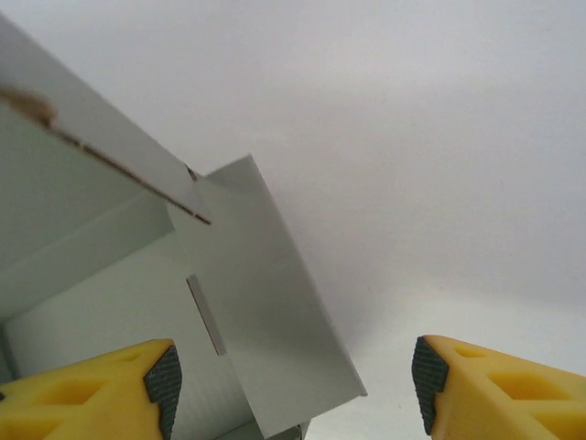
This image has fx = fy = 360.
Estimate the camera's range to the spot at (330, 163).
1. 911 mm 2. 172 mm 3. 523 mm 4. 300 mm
2. 172 mm
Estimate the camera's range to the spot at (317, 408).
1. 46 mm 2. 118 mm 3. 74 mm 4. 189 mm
2. 118 mm
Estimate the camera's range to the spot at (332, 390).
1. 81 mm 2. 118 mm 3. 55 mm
2. 118 mm
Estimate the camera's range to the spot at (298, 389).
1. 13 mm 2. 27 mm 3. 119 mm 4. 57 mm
3. 119 mm
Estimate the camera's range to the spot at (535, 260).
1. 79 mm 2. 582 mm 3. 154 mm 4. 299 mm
3. 154 mm
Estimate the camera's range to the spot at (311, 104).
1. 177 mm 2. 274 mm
1. 177 mm
